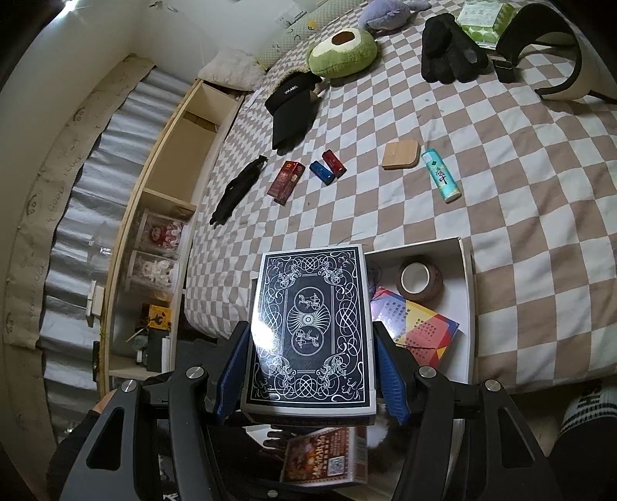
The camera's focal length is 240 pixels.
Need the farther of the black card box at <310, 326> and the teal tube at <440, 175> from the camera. Farther: the teal tube
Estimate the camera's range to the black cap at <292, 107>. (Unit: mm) The depth is 482 mm.
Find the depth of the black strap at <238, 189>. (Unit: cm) Around 61.8 cm.
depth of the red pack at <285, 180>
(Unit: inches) I'd estimate 17.9 in.
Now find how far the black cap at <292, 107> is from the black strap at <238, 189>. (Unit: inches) My estimate is 10.5 in.
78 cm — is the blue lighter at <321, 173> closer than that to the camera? yes
